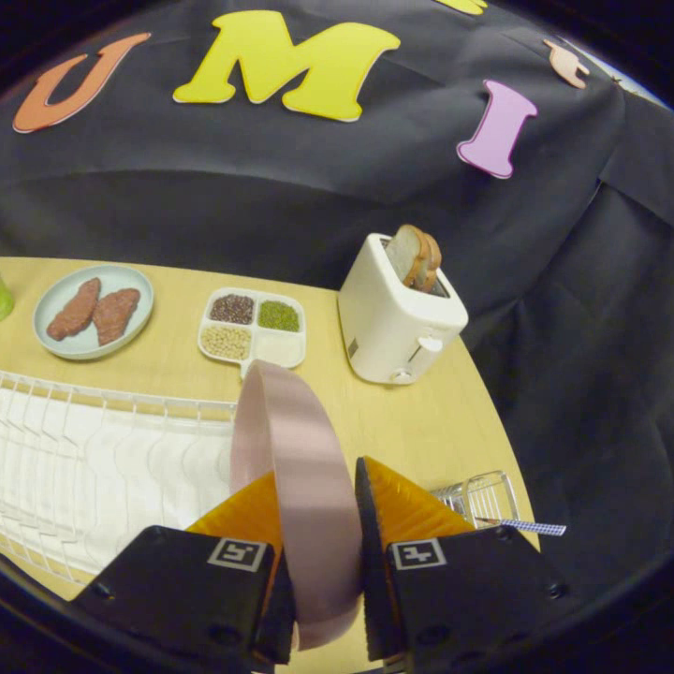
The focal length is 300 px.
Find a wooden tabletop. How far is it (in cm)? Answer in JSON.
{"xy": [401, 421], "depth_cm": 44.0}
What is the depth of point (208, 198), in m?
0.483
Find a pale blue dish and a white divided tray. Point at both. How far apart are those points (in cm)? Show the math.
Pale blue dish: at (90, 340), depth ~ 34.8 cm
White divided tray: at (253, 328), depth ~ 47.2 cm
Difference across the image ~ 24.4 cm
Depth difference = 47.2 - 34.8 = 12.4 cm
Straight-line distance = sqrt(difference across the image**2 + depth difference**2) = sqrt(24.4**2 + 12.4**2) = 27.4 cm
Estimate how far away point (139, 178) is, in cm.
39.6
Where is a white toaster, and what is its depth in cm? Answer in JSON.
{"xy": [396, 318], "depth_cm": 37.6}
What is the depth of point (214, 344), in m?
0.423
